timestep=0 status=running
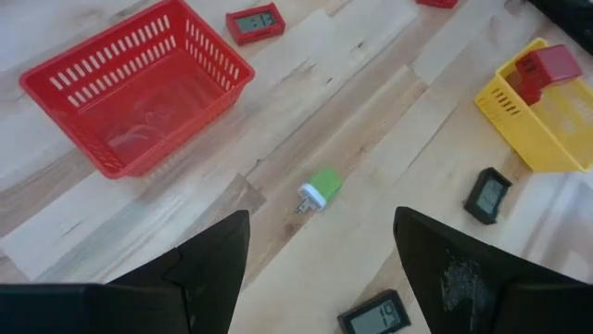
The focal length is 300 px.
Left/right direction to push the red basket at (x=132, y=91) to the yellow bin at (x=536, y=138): right.
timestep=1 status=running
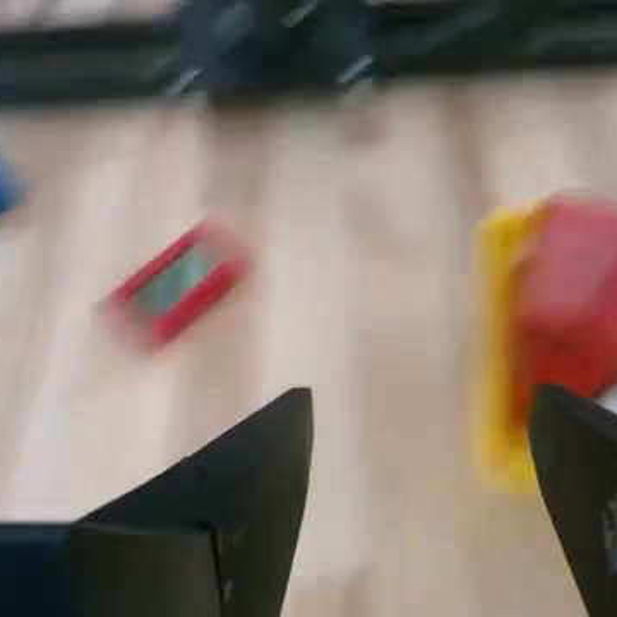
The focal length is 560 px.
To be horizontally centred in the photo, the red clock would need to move right.
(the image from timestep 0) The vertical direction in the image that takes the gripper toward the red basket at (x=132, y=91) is up.
